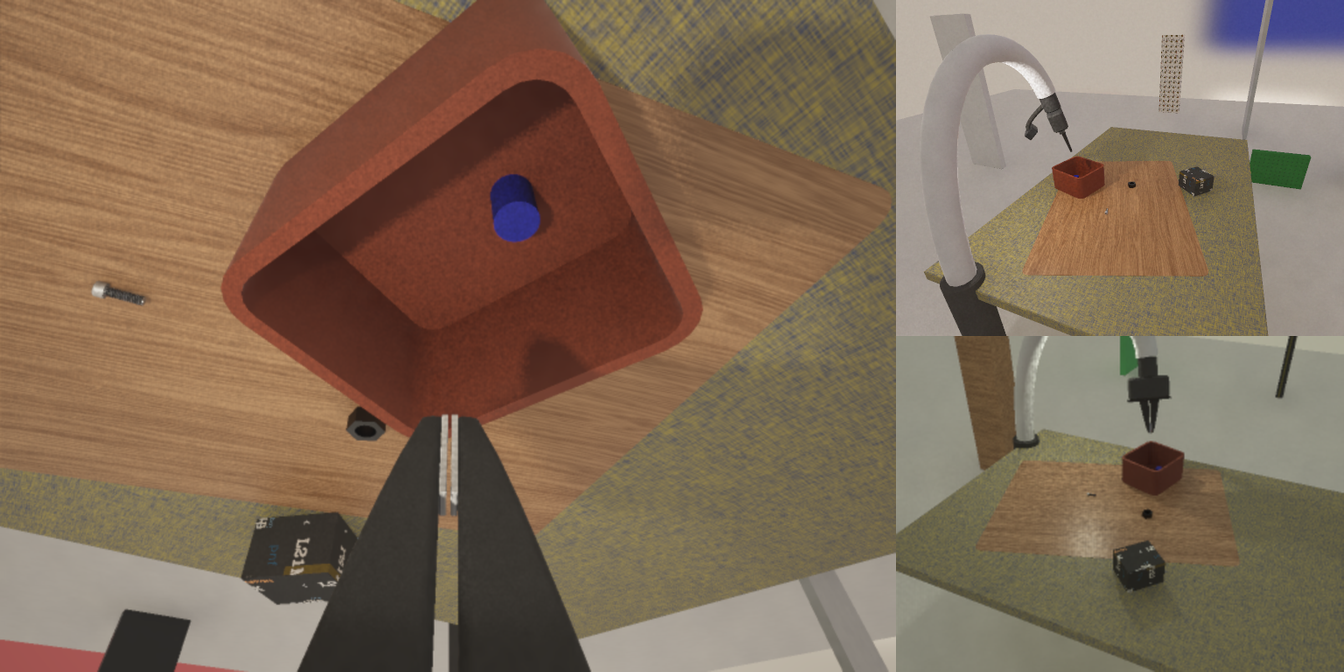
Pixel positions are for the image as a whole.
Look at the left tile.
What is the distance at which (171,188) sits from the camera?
0.783ft

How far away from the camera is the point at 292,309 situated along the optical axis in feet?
0.70

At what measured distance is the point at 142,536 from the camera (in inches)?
21.14

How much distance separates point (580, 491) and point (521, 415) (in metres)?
0.14

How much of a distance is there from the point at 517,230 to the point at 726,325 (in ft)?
0.57

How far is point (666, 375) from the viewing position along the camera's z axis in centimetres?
34.2

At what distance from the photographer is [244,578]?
1.512 feet

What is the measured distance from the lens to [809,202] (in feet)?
0.80

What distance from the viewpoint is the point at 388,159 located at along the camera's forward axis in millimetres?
146

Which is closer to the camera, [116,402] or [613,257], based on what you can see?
[613,257]

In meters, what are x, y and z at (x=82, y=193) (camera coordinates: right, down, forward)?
(-0.182, -0.071, 0.240)

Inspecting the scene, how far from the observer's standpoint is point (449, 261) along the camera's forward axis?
267 mm

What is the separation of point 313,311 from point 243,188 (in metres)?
0.07

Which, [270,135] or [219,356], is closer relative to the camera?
[270,135]

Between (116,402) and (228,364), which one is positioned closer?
(228,364)

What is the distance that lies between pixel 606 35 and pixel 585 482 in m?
0.37

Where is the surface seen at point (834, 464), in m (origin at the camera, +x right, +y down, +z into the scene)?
(0.343, 0.114, 0.429)
